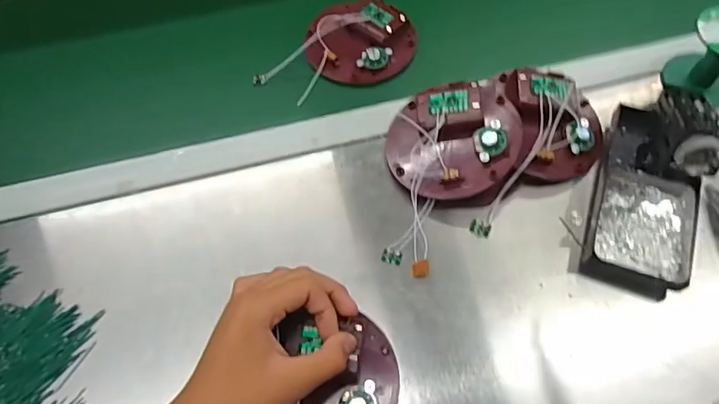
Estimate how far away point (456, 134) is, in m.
0.44
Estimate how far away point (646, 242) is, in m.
0.40
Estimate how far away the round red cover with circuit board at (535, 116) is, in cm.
45.6
